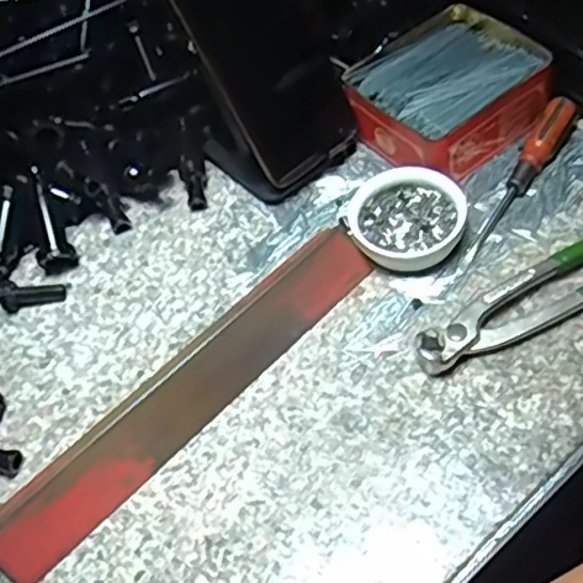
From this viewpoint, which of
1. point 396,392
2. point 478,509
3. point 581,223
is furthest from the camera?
point 581,223

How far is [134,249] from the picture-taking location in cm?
53.3

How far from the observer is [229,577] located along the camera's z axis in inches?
14.96

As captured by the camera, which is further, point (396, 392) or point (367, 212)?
point (367, 212)

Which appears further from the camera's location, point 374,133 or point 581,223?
point 374,133

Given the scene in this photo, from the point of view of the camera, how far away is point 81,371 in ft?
1.572

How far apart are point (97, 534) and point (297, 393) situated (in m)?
0.128

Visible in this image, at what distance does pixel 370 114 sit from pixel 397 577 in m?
0.302

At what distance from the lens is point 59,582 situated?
0.397 meters

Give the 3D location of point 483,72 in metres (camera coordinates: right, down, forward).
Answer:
(0.138, -0.155, 0.525)

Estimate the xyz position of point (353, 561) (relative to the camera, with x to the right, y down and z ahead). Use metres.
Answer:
(0.032, 0.136, 0.372)

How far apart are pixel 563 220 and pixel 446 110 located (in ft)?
0.357

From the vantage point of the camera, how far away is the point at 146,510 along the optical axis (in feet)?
1.354

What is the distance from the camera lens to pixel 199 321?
19.09 inches

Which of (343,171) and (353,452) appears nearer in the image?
(353,452)

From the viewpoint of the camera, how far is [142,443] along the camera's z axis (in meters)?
0.424

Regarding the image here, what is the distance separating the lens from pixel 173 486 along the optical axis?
41.8 centimetres

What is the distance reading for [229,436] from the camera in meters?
0.429

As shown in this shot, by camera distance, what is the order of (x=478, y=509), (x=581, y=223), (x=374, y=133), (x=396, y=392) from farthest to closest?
(x=374, y=133), (x=581, y=223), (x=396, y=392), (x=478, y=509)

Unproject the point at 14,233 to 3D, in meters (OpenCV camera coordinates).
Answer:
(-0.177, -0.037, 0.526)

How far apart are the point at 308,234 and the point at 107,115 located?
0.559 ft

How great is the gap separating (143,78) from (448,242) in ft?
0.854

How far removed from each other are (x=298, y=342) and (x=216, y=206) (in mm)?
137
